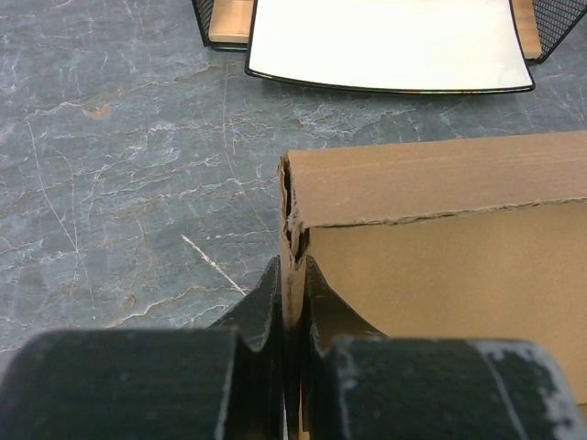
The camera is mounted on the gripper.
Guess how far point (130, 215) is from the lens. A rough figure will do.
Depth: 27 cm.

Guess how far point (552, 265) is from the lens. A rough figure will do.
Depth: 18 cm.

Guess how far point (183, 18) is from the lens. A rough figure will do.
Depth: 33 cm.

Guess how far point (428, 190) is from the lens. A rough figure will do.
Depth: 10 cm.

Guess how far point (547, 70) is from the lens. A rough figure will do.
Depth: 31 cm.

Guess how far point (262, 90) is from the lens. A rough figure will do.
Depth: 30 cm.

